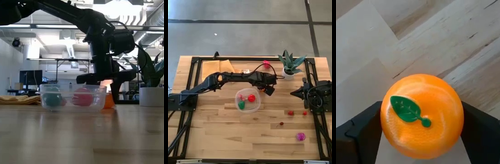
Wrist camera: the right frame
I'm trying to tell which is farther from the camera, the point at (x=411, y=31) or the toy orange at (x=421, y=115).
the point at (x=411, y=31)
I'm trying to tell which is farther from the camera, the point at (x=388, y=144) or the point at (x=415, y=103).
the point at (x=388, y=144)
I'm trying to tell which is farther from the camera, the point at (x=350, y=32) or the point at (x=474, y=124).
the point at (x=350, y=32)
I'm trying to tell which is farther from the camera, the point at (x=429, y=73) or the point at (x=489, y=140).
the point at (x=429, y=73)
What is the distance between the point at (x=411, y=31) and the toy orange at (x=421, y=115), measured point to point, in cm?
approximately 6.6cm
